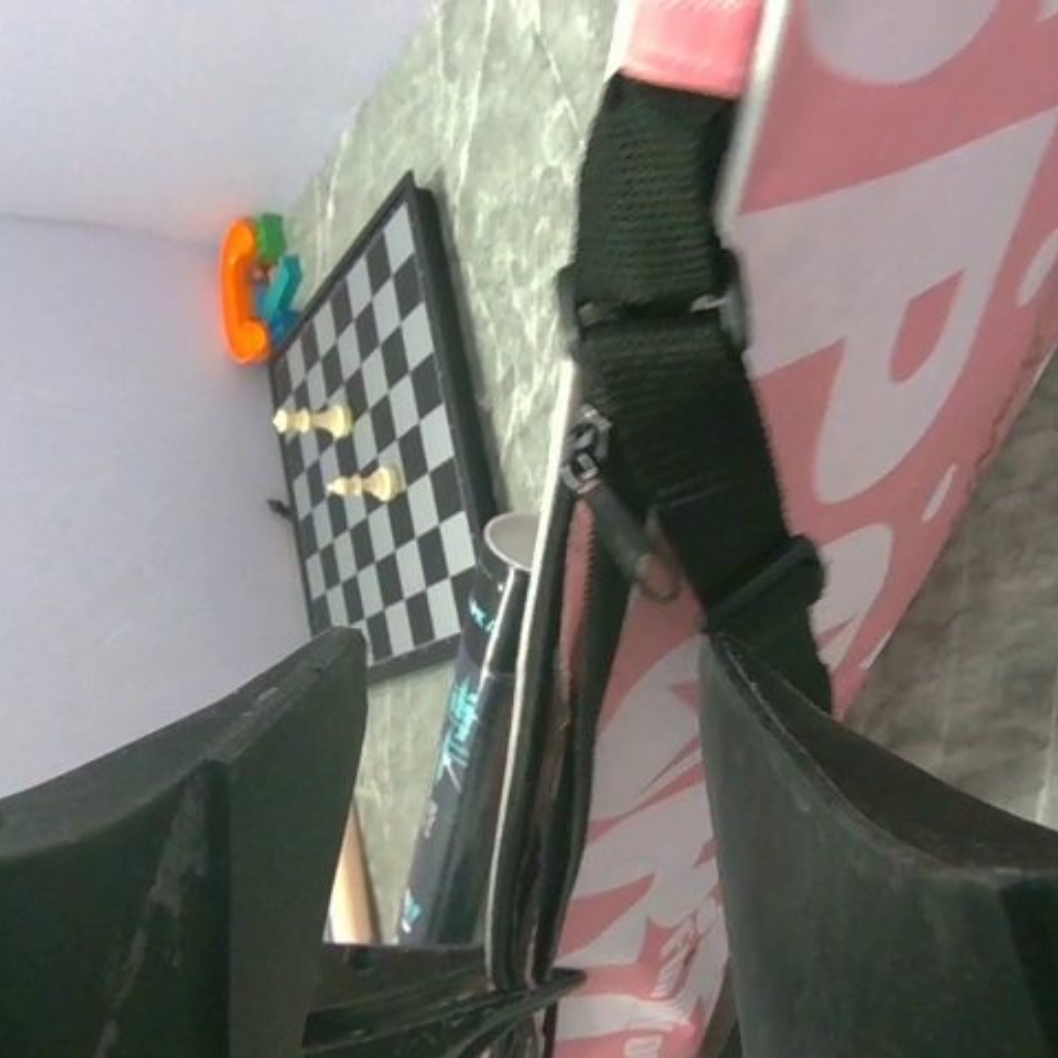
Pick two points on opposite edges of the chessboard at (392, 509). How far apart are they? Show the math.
Real size ≈ 31.3 cm
Edges: (349, 249), (419, 666)
Size in the image = √((419 − 349)² + (666 − 249)²) = 423 px
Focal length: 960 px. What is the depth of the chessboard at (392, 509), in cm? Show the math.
Distance from the camera = focal length × real size / size in the image = 960 × 31.3 / 423 = 71.0 cm
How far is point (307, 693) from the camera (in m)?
0.111
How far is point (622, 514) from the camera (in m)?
0.135
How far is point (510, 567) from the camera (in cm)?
47.7
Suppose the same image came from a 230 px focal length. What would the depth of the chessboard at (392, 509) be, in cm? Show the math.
Distance from the camera = focal length × real size / size in the image = 230 × 31.3 / 423 = 17.0 cm
